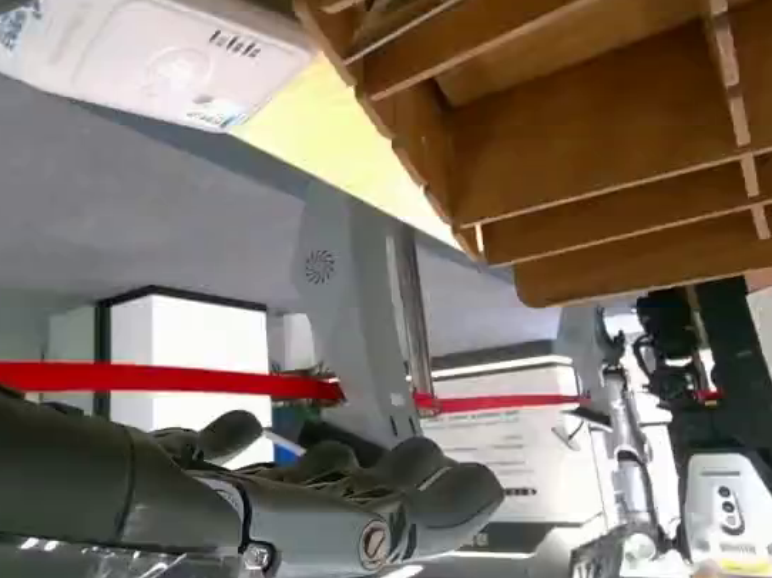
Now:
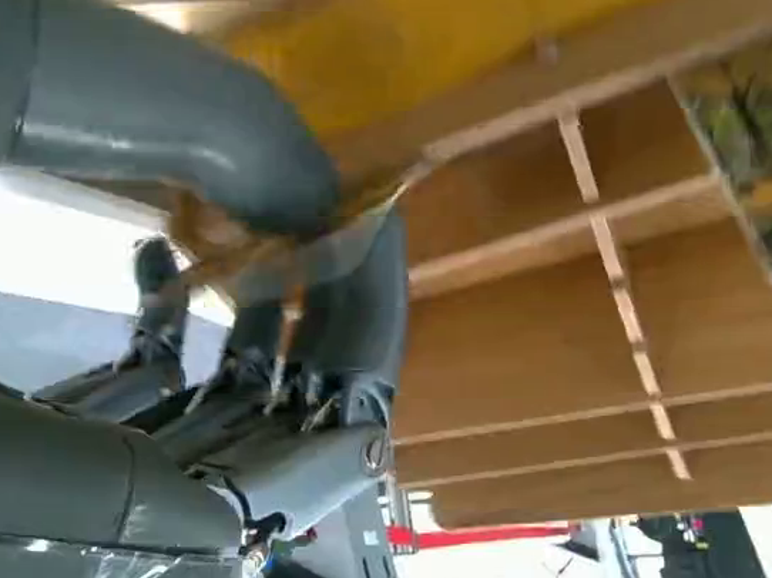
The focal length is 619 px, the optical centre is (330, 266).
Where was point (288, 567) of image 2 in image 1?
[320, 425]
